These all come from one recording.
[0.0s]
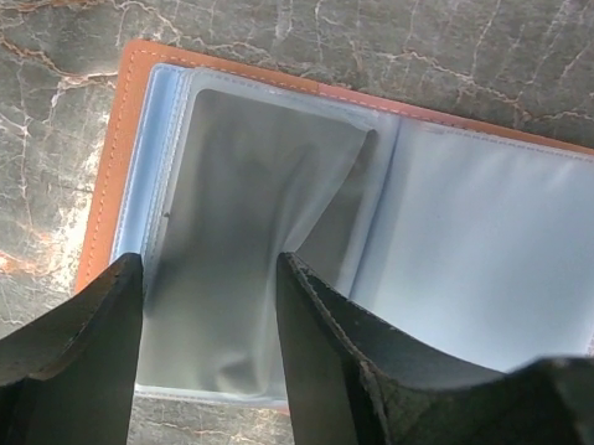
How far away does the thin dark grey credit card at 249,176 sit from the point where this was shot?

15.7 cm

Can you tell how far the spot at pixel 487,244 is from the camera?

16.5 cm

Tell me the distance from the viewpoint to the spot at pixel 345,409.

7.2 cm

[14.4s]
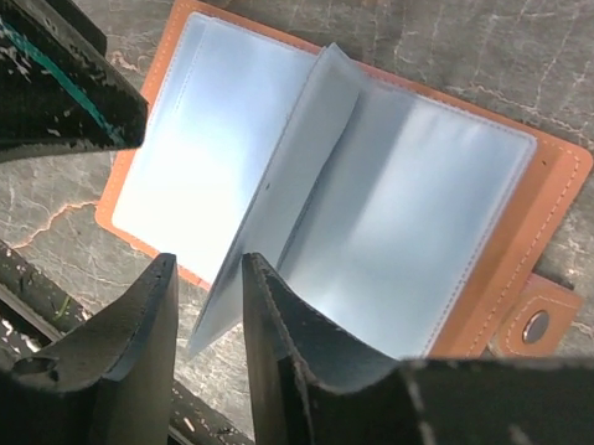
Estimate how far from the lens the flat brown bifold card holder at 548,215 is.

17.7 cm

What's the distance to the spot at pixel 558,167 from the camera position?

17.5 cm

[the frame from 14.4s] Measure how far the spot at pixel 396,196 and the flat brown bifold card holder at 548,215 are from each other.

4.6 cm

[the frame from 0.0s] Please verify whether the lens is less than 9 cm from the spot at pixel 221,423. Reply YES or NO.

NO

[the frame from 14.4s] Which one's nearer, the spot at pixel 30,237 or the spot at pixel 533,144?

the spot at pixel 533,144

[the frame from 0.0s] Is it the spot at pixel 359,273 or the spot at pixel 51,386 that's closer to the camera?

the spot at pixel 51,386

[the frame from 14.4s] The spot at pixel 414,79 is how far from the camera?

19.0 cm

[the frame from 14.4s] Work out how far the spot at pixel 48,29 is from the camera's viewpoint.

9.9 cm

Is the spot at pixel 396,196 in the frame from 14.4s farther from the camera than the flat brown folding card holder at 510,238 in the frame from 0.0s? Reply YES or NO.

YES

